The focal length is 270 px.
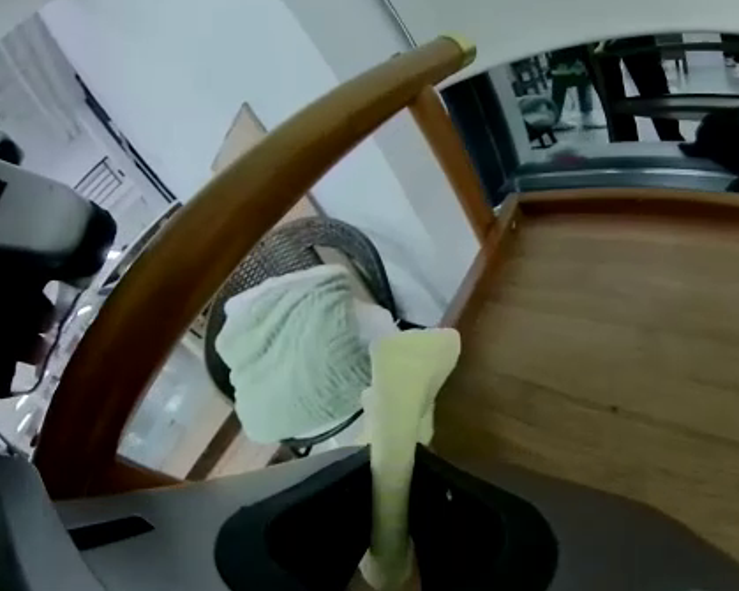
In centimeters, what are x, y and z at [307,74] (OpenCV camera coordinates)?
(-11.8, -40.4, 41.9)

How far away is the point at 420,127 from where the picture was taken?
14.7cm

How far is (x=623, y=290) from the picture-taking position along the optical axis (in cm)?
10.4

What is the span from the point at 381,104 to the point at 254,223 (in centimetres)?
8.3

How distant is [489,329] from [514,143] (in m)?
0.86

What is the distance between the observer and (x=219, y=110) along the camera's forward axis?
0.70 metres

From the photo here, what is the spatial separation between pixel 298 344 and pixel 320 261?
33.0 centimetres

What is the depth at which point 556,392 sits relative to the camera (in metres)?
0.10

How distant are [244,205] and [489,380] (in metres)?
0.13

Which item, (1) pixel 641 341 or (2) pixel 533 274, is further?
(2) pixel 533 274

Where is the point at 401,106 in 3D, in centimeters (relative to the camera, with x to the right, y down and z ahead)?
(1.5, -9.9, 12.5)

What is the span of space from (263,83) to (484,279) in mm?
658

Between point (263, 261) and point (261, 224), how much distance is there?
2.427 ft

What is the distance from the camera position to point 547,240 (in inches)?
6.12

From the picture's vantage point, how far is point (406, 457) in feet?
0.29

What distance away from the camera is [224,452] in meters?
1.13

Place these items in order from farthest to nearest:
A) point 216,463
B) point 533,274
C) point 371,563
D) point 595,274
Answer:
point 216,463
point 533,274
point 595,274
point 371,563

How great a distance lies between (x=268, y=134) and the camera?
89mm

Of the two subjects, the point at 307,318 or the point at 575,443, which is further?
the point at 307,318

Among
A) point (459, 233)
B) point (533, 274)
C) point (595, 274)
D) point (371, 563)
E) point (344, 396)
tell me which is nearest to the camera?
point (371, 563)

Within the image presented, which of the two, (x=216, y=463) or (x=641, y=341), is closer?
(x=641, y=341)

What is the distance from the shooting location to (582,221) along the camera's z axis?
14.5cm

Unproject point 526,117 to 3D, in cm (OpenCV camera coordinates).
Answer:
(66.0, -79.1, 94.6)
